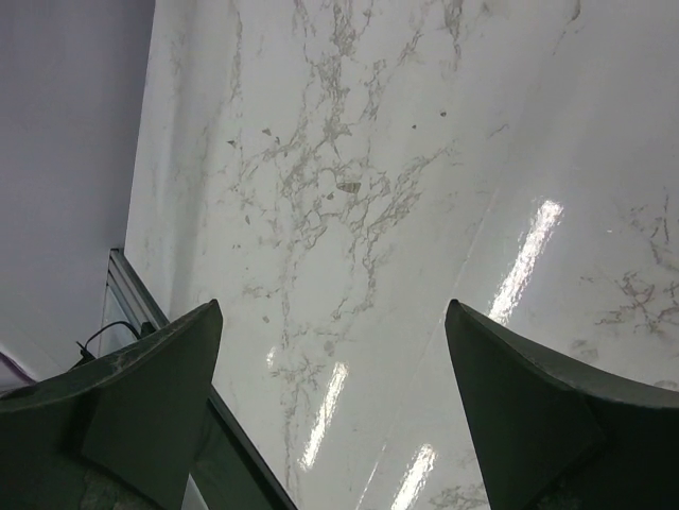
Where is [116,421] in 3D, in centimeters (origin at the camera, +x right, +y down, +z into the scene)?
(-4.3, 3.2, 7.9)

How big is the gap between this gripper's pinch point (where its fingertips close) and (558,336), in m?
0.141

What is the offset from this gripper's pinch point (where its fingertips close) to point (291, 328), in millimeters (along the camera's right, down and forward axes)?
(-41, 47, 238)

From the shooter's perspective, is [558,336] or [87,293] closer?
[558,336]

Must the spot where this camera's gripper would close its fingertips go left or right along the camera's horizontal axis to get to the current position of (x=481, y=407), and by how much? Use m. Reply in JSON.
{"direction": "right", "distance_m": 0.042}

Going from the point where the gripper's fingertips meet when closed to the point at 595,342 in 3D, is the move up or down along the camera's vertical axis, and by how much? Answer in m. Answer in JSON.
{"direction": "down", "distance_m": 0.023}

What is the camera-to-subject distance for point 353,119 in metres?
0.319

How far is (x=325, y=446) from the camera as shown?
36.0 cm

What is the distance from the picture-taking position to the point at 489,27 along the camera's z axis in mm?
240

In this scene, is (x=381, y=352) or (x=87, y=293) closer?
(x=381, y=352)

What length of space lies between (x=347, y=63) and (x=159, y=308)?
462mm

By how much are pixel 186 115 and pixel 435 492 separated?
49.5 centimetres

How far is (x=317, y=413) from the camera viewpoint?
0.365 m

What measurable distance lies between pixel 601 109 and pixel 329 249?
8.21 inches

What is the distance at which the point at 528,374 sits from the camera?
0.086m

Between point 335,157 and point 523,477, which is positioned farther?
point 335,157

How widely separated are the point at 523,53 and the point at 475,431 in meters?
0.204

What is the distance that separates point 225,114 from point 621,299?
1.341ft

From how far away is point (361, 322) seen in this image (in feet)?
1.056

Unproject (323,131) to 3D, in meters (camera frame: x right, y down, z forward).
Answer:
(-0.012, -0.104, 0.345)

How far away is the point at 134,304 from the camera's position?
2.261 feet

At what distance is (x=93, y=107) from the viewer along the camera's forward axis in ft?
2.133

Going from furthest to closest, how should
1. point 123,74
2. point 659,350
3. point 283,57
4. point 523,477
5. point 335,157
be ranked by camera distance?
point 123,74, point 283,57, point 335,157, point 659,350, point 523,477

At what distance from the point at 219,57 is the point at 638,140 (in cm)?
42.0

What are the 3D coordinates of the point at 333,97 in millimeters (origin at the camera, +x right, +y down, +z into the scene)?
(-3, -128, 335)

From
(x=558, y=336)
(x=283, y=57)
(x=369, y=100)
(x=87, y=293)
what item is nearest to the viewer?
(x=558, y=336)

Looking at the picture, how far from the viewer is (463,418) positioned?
0.262 m
